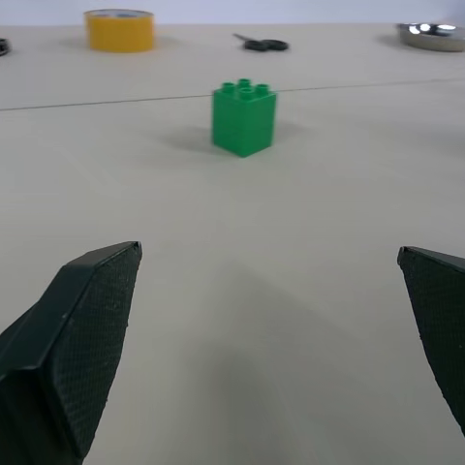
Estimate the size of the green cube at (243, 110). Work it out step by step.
True size ≈ 5.1 cm
Endpoints: (239, 155), (246, 80)
Apparent size = √((246 − 239)² + (155 − 80)²) = 75 px
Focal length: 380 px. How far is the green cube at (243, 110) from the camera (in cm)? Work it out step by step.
Depth = focal length × true size ÷ apparent size = 380 × 5.1 ÷ 75 = 25.8 cm
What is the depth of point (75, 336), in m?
0.063
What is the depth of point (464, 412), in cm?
7.2
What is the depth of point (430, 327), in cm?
8.6
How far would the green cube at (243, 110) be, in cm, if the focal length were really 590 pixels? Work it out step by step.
Depth = focal length × true size ÷ apparent size = 590 × 5.1 ÷ 75 = 40.1 cm
